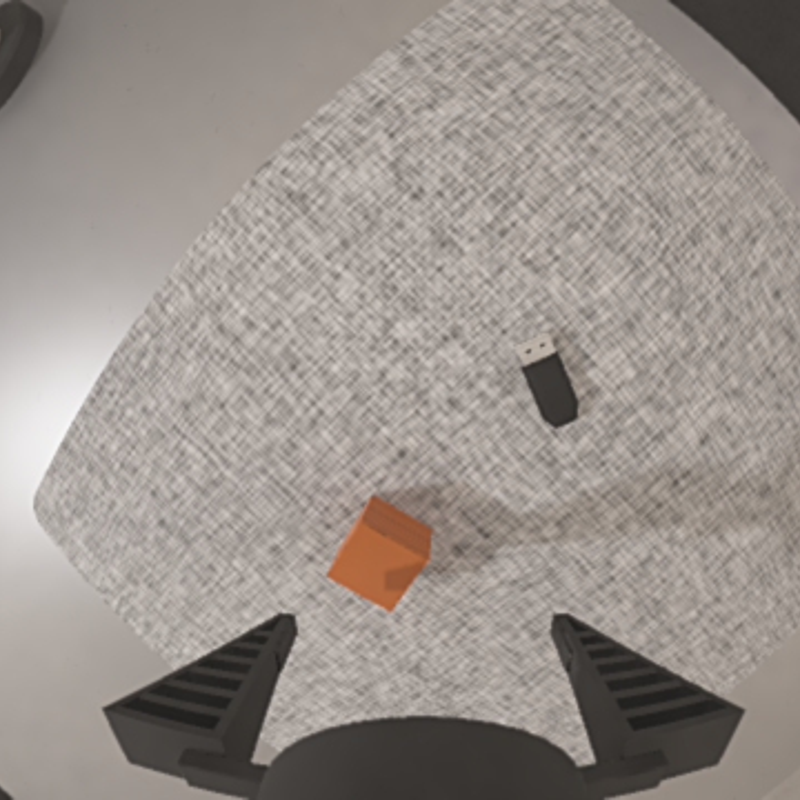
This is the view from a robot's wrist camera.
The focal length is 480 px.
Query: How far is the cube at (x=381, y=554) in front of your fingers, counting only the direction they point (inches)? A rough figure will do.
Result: The cube at (x=381, y=554): 1in.
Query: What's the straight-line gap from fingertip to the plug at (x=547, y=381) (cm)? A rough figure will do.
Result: The gap is 10cm.
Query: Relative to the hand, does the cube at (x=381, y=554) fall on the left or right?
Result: The answer is left.
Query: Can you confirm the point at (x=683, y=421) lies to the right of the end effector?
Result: yep
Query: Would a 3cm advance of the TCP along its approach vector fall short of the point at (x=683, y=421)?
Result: yep
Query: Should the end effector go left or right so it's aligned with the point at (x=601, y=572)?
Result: Going by the photo, right.
